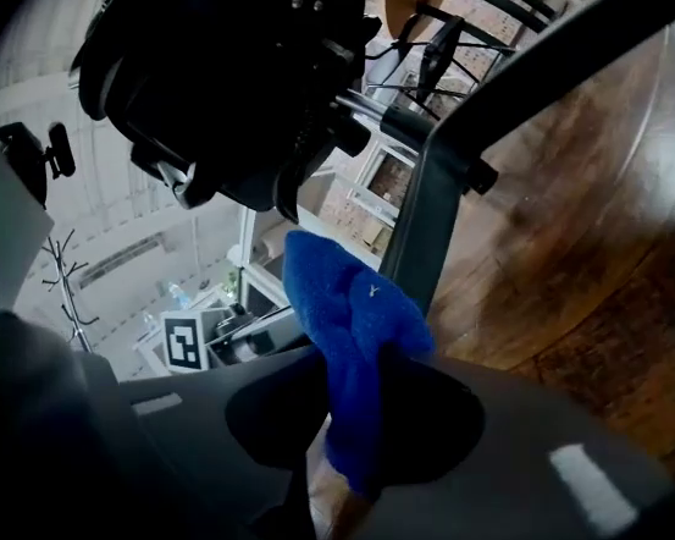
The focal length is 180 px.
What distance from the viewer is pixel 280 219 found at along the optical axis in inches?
43.60

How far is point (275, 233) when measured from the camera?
1103 millimetres

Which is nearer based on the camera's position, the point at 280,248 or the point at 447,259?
the point at 447,259

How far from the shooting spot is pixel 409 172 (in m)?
2.278

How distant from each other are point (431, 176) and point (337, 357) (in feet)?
0.747

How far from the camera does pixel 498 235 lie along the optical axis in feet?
0.713

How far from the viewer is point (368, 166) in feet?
6.810

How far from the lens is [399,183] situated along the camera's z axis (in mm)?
2423

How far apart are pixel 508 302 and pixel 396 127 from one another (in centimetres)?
26.2

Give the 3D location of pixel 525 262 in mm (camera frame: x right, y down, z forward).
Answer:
(207, -5, 146)

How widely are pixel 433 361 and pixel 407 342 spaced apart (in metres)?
0.025

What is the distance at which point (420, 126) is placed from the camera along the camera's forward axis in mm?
194

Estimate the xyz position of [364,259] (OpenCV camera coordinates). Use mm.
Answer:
(103, -39, 699)

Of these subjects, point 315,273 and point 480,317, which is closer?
point 315,273

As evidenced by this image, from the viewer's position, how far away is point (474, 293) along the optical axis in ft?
0.699

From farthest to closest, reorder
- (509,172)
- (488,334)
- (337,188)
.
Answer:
1. (337,188)
2. (509,172)
3. (488,334)

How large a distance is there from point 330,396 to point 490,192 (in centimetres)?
46.3

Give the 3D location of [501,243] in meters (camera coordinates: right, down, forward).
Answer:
(0.231, -0.034, 0.203)

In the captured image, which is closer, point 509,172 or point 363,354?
point 363,354

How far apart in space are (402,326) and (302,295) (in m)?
0.057

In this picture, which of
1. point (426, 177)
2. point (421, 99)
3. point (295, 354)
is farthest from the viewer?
point (421, 99)

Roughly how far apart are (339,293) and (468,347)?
17.7 centimetres

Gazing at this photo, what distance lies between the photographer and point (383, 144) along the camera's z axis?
6.013 ft
